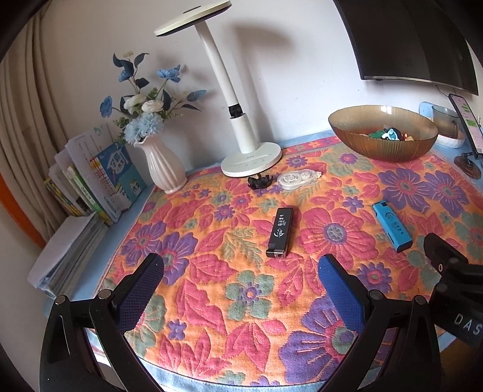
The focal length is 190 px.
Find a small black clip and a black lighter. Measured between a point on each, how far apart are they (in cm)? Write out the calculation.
Small black clip: at (259, 181), depth ≈ 34.6 cm
Black lighter: at (280, 232), depth ≈ 23.2 cm
Gap across the image ≈ 7.8 cm
Depth gap = 34.6 − 23.2 = 11.4 cm
Distance = √(gap across the image² + depth gap²) = √(7.8² + 11.4²) = 13.8 cm
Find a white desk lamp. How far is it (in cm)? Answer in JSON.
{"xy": [251, 157], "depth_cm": 45.1}
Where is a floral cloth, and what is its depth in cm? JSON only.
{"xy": [241, 271], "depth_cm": 21.8}
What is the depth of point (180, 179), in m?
0.480
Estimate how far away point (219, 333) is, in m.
0.157
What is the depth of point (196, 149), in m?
0.570
